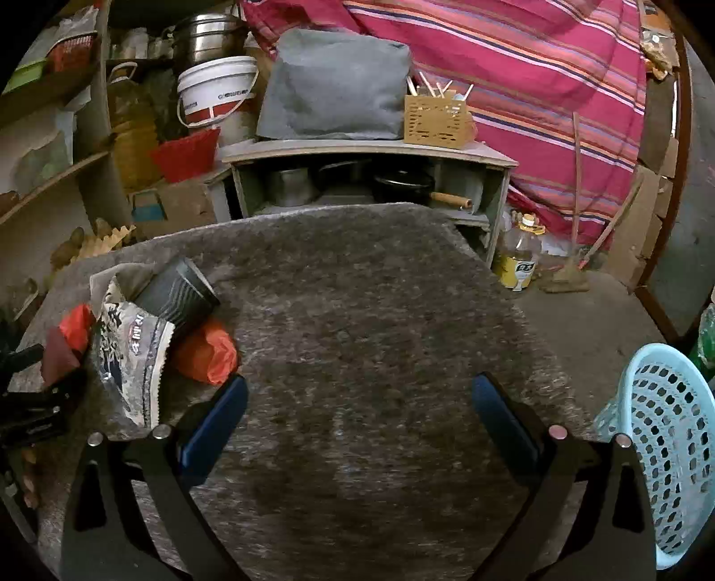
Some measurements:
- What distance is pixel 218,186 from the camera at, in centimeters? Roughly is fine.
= 60
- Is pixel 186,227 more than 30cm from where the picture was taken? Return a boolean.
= True
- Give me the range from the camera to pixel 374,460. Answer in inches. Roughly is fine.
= 5
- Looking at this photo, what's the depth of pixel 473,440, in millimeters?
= 136
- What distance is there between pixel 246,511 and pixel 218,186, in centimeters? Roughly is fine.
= 70
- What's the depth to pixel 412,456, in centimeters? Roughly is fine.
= 13
